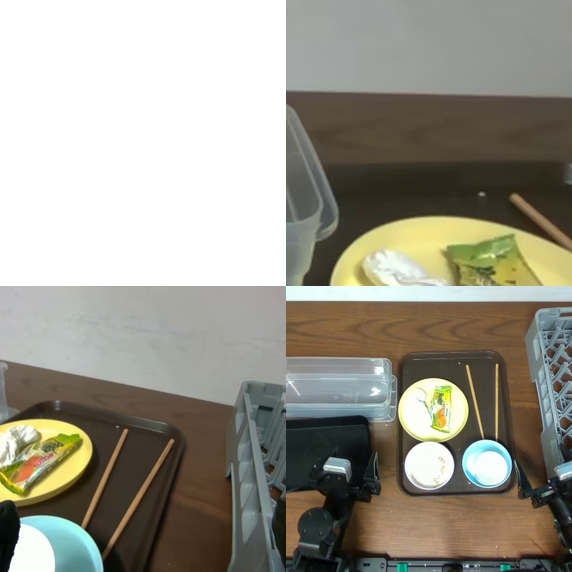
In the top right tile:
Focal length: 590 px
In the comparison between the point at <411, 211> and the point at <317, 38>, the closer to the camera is the point at <411, 211>.
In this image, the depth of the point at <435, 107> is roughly 0.643 m.
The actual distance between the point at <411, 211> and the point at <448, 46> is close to 0.259 m.
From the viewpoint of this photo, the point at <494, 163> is 0.517 m away.
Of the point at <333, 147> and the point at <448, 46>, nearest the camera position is the point at <333, 147>.
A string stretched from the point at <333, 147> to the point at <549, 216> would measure 0.182 m.
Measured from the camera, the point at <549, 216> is 0.483 m away.
